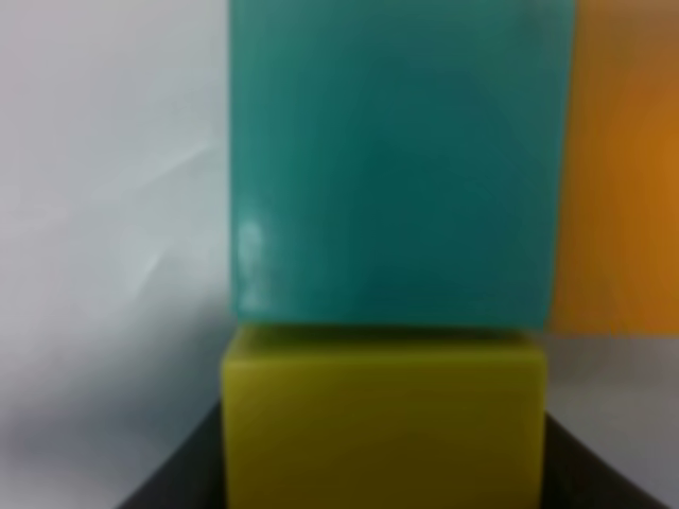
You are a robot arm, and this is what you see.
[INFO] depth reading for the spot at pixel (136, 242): 11 cm
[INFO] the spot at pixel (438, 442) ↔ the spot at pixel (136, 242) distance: 6 cm
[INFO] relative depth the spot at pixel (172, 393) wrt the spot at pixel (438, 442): 4 cm
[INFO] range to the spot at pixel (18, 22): 11 cm
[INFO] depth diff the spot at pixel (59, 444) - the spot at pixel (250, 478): 4 cm
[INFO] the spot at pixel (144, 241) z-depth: 11 cm
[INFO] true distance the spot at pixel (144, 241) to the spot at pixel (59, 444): 4 cm
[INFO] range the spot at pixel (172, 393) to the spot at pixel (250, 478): 4 cm
